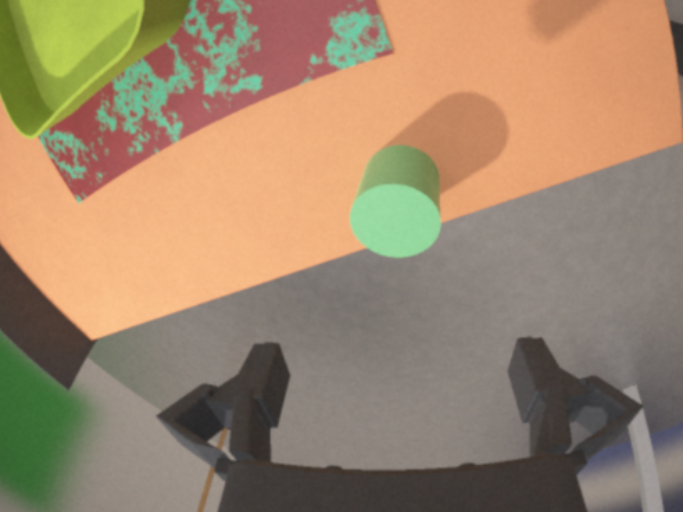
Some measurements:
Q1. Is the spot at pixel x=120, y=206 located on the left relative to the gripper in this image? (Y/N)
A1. Y

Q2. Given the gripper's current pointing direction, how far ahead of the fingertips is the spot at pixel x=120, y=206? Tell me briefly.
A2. 0.166m more.

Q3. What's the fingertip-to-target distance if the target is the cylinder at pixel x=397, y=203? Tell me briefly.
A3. 0.087m, roughly.

